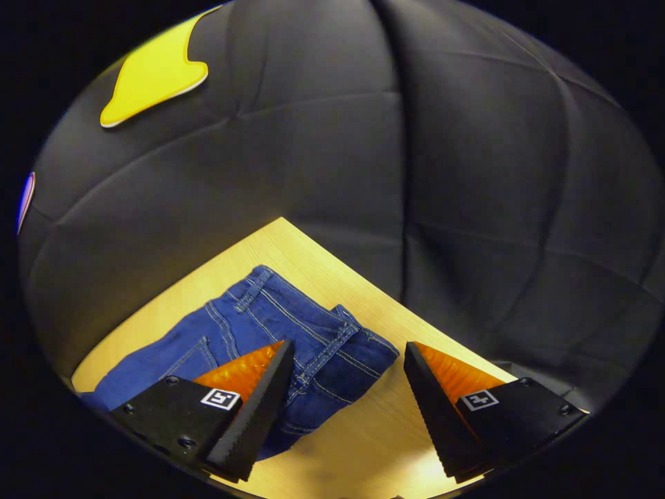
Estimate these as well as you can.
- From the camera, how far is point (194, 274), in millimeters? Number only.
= 267
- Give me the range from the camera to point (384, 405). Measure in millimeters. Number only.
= 125
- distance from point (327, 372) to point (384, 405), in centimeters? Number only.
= 5.5
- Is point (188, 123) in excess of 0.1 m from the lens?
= yep
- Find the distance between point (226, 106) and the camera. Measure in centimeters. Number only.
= 17.8
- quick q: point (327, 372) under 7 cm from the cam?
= nope
